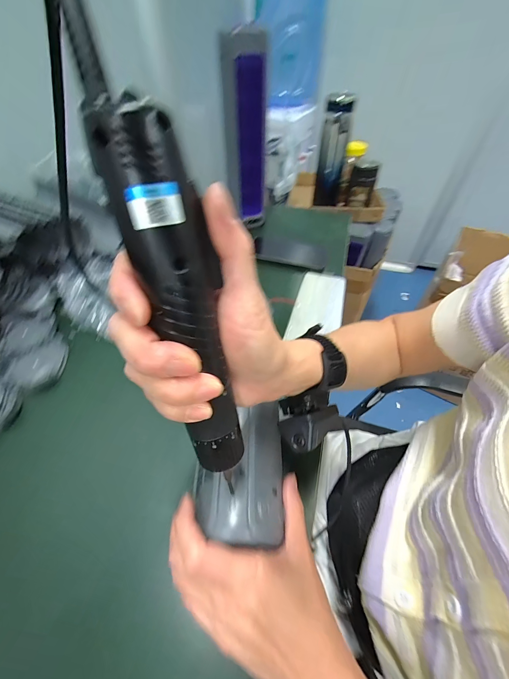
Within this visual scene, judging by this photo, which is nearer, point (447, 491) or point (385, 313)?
point (447, 491)

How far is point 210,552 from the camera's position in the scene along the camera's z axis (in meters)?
0.204

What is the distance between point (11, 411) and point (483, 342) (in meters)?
0.506

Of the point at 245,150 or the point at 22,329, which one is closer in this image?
the point at 22,329

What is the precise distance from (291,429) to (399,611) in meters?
0.206

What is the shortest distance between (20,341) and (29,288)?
97 millimetres

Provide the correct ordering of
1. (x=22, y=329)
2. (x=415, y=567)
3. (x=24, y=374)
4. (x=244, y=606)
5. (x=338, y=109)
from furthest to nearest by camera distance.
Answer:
1. (x=338, y=109)
2. (x=22, y=329)
3. (x=24, y=374)
4. (x=415, y=567)
5. (x=244, y=606)

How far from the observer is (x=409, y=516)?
0.304 metres

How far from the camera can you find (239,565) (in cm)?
20.7

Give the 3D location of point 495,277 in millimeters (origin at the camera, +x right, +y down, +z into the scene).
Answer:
(197, -51, 231)

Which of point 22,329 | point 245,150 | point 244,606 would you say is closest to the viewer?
point 244,606

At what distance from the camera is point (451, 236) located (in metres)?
1.662

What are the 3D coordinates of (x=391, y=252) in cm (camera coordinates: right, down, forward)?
(86.0, -54.4, 177.2)

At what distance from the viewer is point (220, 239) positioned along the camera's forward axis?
13.7 cm

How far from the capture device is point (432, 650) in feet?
0.758

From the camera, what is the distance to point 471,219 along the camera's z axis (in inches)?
64.13

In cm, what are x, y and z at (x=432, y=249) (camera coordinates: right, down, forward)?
(109.1, -55.2, 173.0)

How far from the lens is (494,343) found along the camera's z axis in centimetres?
22.5

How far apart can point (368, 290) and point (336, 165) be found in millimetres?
395

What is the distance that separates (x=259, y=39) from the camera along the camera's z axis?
17.67 inches

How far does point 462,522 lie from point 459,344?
0.144 metres

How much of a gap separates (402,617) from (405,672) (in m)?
0.037

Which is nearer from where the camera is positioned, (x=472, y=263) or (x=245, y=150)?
(x=245, y=150)
